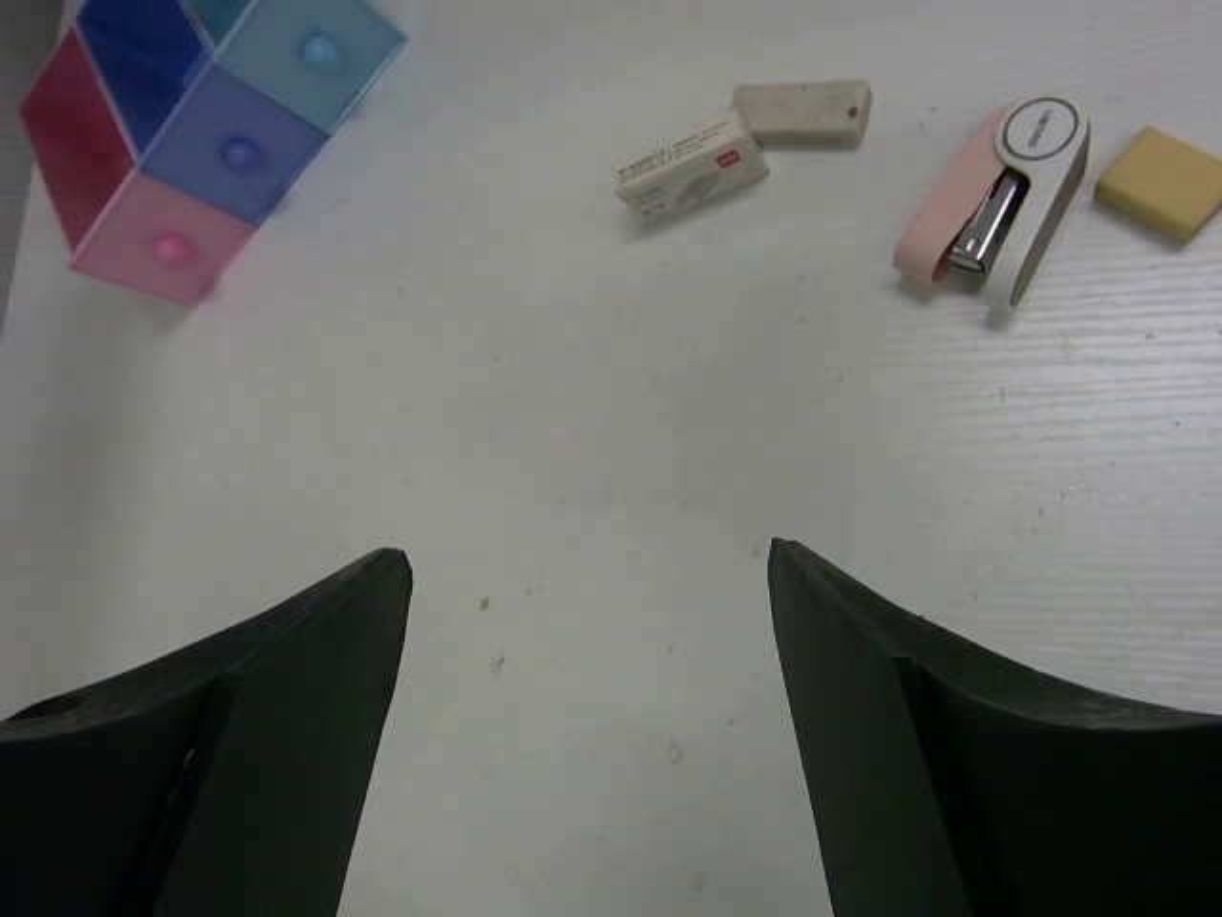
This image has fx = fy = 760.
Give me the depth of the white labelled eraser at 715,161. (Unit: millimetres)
The white labelled eraser at 715,161 sits about 291 mm away.

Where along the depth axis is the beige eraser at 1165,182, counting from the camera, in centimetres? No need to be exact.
About 23 cm from the camera.

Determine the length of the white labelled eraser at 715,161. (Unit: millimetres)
Around 56 mm, longest side.

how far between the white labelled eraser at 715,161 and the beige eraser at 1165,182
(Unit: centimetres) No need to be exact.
I get 15 cm.

